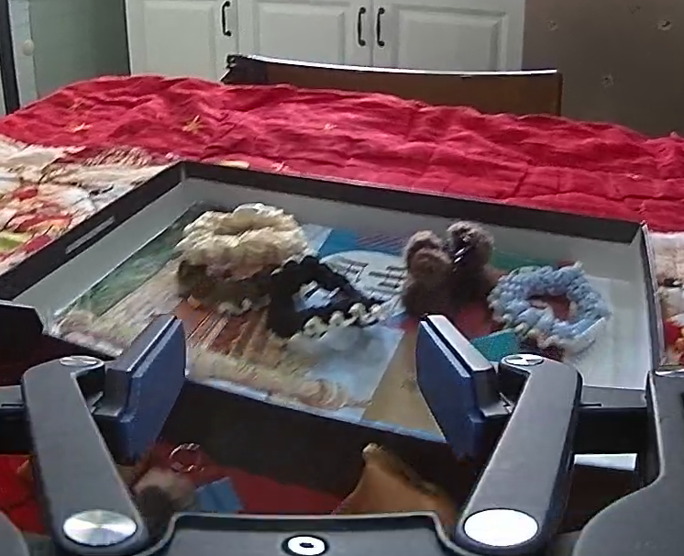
Depth comparison of the surface at (14,429) and the surface at (347,358): the farther is the surface at (347,358).
Depth comparison of the surface at (204,54) and the surface at (537,419): the farther is the surface at (204,54).
Depth comparison of the surface at (132,119) and the surface at (73,13): the farther is the surface at (73,13).
The camera is separated from the surface at (467,5) by 1728 mm.
